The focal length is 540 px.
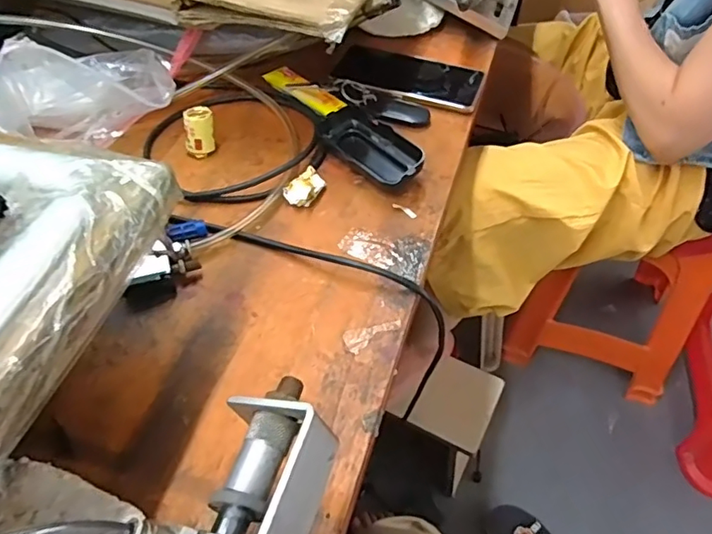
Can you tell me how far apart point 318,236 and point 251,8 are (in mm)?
202

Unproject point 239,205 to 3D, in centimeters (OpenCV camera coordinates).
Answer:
(-10.0, -5.4, 48.3)

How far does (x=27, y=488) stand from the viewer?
30.1 cm

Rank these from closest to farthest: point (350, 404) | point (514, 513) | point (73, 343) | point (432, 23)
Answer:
point (73, 343)
point (350, 404)
point (432, 23)
point (514, 513)

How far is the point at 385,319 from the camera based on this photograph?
410 mm

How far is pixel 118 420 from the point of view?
369 millimetres

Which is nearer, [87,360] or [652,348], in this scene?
[87,360]

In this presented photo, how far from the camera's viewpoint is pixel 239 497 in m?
0.267

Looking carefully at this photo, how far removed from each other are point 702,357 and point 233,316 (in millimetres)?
982

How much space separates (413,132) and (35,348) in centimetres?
39.7

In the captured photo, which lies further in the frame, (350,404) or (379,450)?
(379,450)

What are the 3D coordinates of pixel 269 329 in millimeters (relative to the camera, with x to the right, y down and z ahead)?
(-62, 45, 406)

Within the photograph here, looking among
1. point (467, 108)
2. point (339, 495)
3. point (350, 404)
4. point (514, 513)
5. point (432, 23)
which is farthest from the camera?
point (514, 513)

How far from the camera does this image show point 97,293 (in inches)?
10.73

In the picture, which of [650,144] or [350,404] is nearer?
[350,404]

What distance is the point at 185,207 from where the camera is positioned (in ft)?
1.595

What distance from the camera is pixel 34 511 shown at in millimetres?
298

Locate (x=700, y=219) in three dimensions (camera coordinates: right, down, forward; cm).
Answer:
(46.8, -6.5, 69.3)

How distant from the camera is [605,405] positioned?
1.093m

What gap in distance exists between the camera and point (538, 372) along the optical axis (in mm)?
1113

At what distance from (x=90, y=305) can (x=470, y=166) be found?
0.450 metres

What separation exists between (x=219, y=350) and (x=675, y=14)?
599 millimetres

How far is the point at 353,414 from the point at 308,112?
32.5 centimetres
